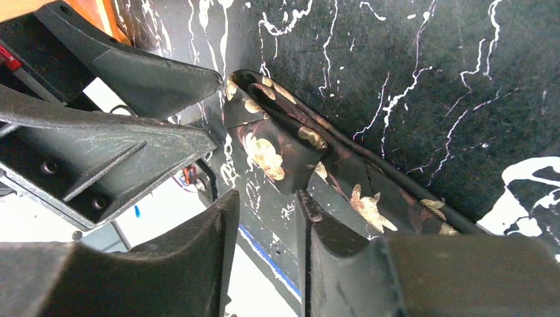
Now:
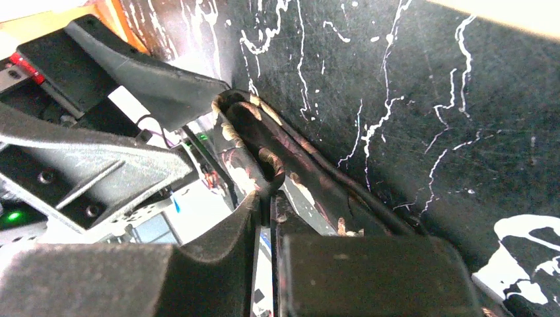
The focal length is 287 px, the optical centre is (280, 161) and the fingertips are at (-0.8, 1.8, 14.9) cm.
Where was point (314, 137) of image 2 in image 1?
[329, 113]
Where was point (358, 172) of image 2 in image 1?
[374, 142]
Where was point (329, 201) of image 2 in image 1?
[345, 170]
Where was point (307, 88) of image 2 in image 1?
[331, 65]
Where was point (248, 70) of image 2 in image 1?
[263, 52]
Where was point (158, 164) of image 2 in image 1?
[183, 143]
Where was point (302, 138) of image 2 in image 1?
[317, 115]
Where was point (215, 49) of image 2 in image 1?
[224, 33]
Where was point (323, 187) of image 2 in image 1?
[340, 157]
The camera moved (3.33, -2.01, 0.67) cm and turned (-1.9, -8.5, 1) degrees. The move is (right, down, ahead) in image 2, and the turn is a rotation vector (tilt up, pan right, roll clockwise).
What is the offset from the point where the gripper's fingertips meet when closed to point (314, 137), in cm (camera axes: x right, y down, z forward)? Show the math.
In image 1: (329, 113)
Lens distortion: small
Corrected for the turn = (329, 113) rotated by (1.9, 8.5, -1) degrees = (374, 100)
Parallax in x = 374 - 314 = 60 px
Pixels from centre = 374 - 280 = 94 px
Depth = (focal length × move right - pixels from centre × move ahead) / parallax = (287 × 3.33 - 94 × 0.67) / 60 = (955.71 - 62.98) / 60 = 892.73 / 60 = 14.9 cm
Right of the camera = (x - centre x) × depth / focal length = (314 - 280) × 14.9 / 287 = 1.8 cm
Down from the camera = (y - centre y) × depth / focal length = (137 - 161) × 14.9 / 287 = -1.2 cm
Offset = (right, down, depth) - fingertips = (1.8, -1.2, 14.9) - (-0.8, 1.8, 14.9) = (2.6, -3.0, 0.0) cm
Would the fingertips close on that exact spot? no
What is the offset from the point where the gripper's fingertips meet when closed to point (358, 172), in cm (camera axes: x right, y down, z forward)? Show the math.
In image 1: (374, 142)
Lens distortion: small
Corrected for the turn = (374, 142) rotated by (1.9, 8.5, -1) degrees = (424, 129)
Parallax in x = 424 - 358 = 66 px
Pixels from centre = 424 - 280 = 144 px
Depth = (focal length × move right - pixels from centre × move ahead) / parallax = (287 × 3.33 - 144 × 0.67) / 66 = (955.71 - 96.48) / 66 = 859.23 / 66 = 13.0 cm
Right of the camera = (x - centre x) × depth / focal length = (358 - 280) × 13.0 / 287 = 3.5 cm
Down from the camera = (y - centre y) × depth / focal length = (172 - 161) × 13.0 / 287 = 0.5 cm
Offset = (right, down, depth) - fingertips = (3.5, 0.5, 13.0) - (-0.8, 1.8, 14.9) = (4.3, -1.3, -1.9) cm
Would the fingertips close on that exact spot? no
